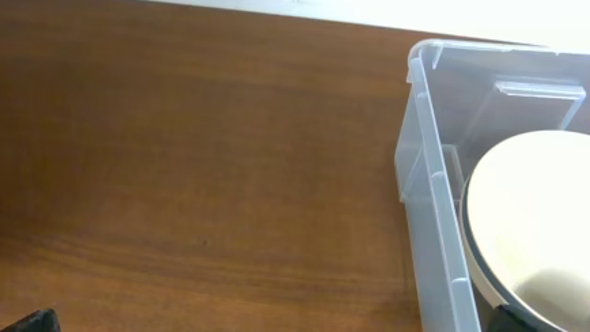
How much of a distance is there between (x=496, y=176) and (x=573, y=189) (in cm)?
8.6

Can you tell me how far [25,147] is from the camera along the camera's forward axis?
474 mm

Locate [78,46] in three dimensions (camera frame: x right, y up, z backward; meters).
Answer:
(-0.288, 0.158, -0.578)

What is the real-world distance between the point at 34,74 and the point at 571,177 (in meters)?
0.617

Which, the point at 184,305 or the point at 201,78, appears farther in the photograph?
the point at 201,78

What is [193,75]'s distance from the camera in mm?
560

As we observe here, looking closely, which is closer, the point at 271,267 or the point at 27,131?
the point at 271,267

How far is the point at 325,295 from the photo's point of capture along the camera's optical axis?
0.398 meters

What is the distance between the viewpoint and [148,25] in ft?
2.020

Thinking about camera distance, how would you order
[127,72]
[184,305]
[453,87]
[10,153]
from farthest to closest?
[127,72] → [10,153] → [453,87] → [184,305]

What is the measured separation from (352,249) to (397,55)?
1.007 ft

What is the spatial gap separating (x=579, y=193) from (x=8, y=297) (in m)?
0.538

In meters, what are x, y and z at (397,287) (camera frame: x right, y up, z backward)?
(0.094, -0.112, -0.408)

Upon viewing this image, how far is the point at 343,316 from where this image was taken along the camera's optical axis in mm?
388

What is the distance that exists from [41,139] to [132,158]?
10.8cm

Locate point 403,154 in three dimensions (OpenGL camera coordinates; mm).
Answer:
(110, 12, -455)

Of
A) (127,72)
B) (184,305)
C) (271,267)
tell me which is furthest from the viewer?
(127,72)

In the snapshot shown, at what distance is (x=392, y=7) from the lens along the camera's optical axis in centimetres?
62.6

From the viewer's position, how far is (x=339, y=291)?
15.82 inches

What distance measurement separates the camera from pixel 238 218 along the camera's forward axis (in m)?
0.440

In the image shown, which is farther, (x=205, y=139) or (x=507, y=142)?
(x=205, y=139)

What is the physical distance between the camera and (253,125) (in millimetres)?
516

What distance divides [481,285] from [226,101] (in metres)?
0.342
